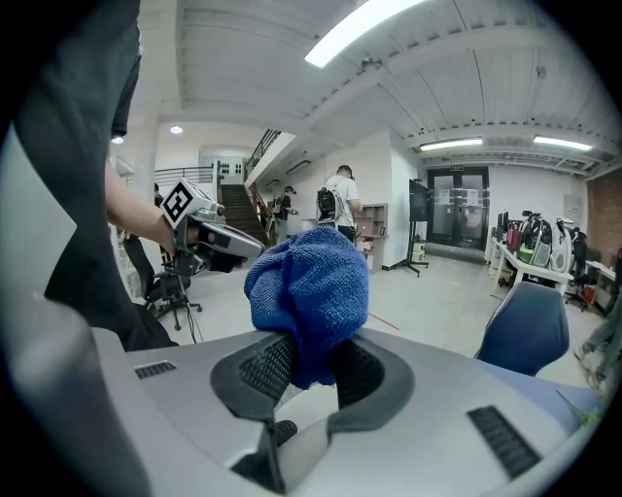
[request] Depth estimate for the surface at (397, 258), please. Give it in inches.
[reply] The depth is 118.3in.
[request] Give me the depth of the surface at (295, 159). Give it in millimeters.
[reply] Maybe 4074mm.
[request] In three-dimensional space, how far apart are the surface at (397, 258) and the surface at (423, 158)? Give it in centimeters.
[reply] About 326.1cm, straight-line.
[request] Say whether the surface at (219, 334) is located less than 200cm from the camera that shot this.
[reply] Yep
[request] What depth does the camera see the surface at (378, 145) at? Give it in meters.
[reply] Its depth is about 2.481m.
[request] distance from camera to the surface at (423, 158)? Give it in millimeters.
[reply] Depth: 3375mm.
